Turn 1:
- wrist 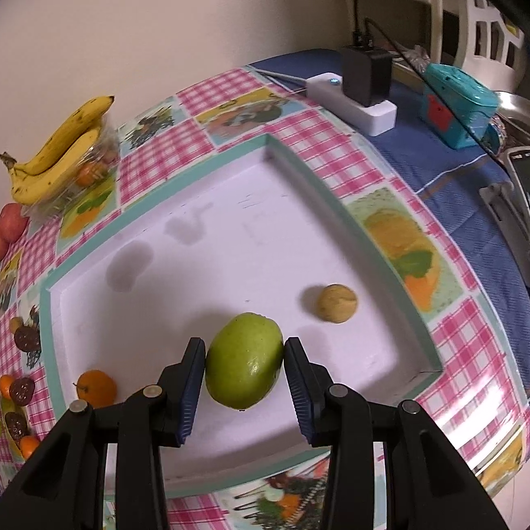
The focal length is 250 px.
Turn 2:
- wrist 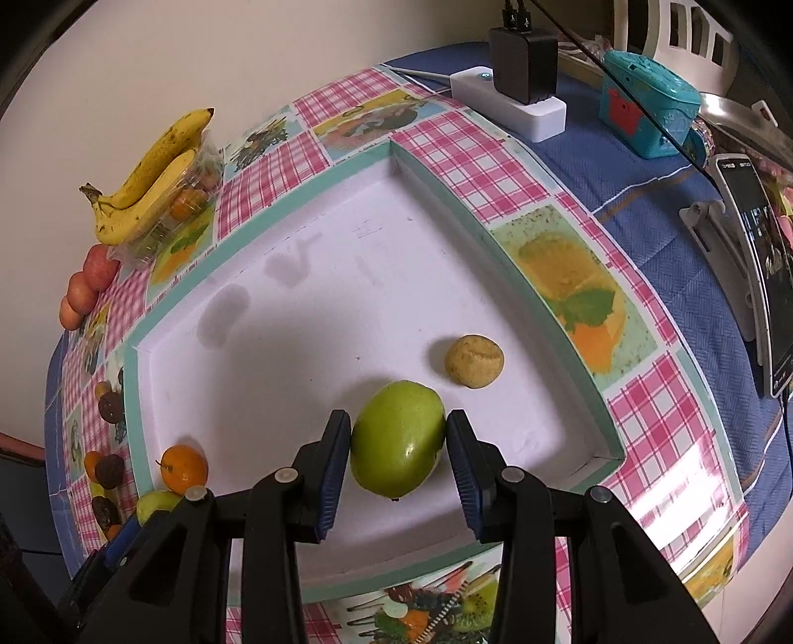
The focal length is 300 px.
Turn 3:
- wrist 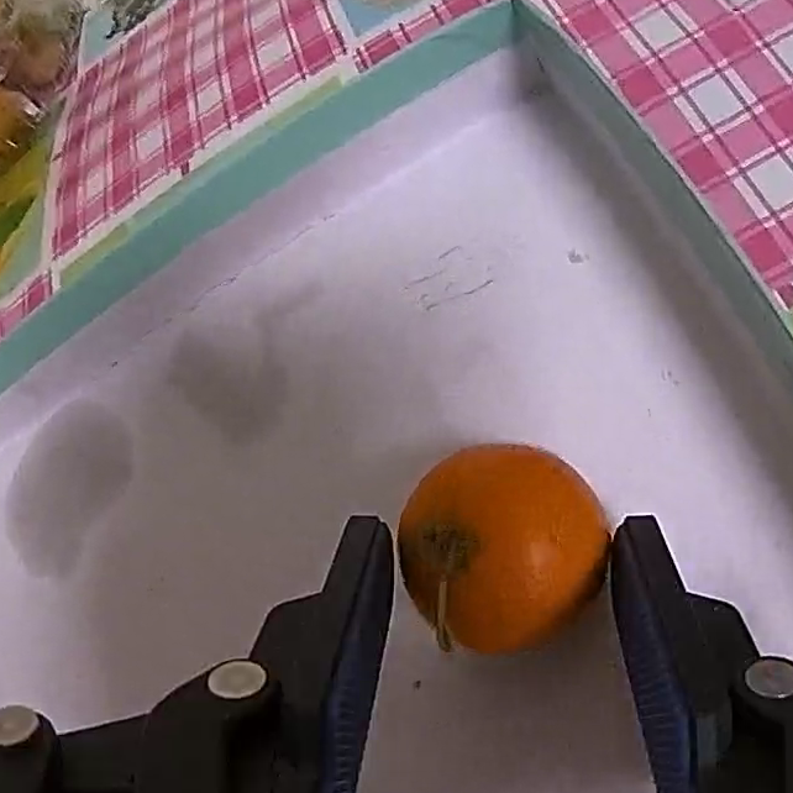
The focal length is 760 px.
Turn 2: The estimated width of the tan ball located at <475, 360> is 26 mm.
